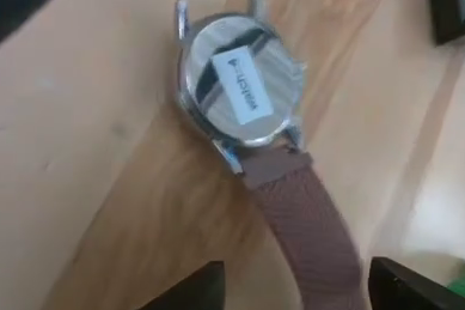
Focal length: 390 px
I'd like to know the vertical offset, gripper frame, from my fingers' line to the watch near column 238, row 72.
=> 5.4 cm up.
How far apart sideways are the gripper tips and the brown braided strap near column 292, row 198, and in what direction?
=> 0.3 cm left.
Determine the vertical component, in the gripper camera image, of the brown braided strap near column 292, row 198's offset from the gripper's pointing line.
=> 2.2 cm up.
